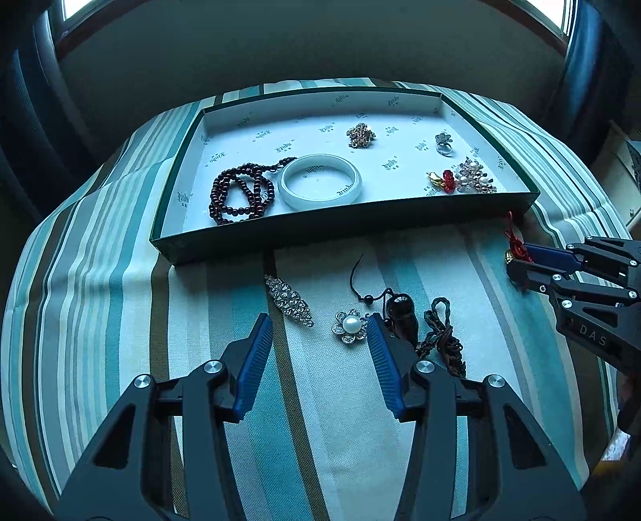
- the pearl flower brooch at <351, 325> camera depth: 0.14 m
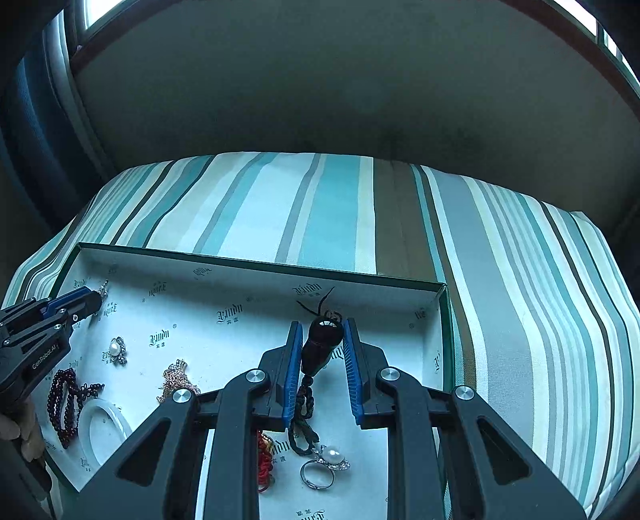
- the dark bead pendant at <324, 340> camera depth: 0.12 m
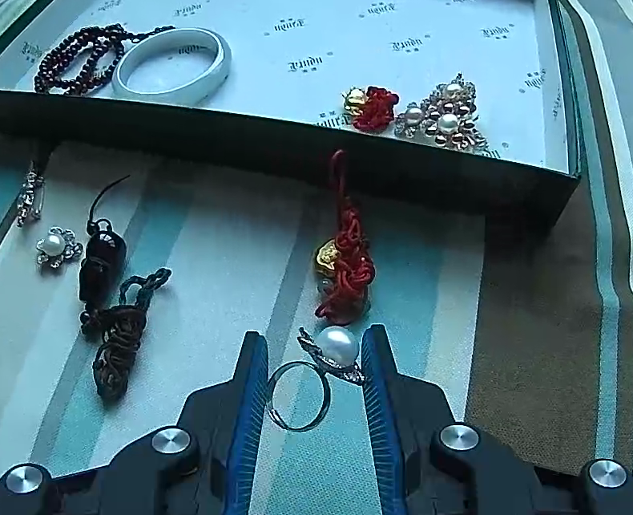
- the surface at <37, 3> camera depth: 0.27 m
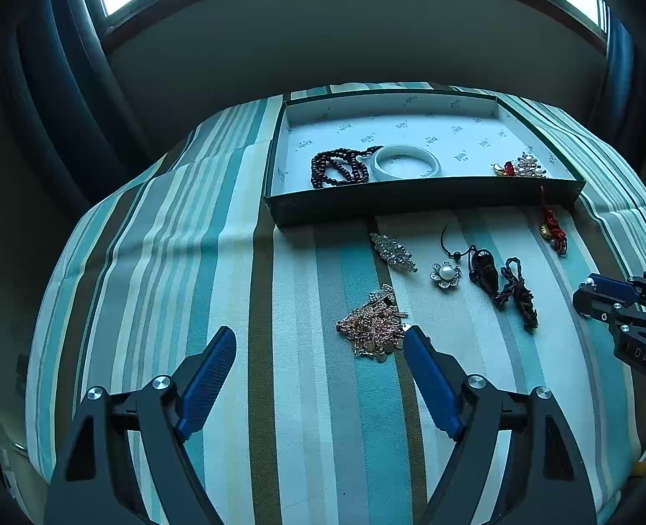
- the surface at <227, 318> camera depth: 0.17 m
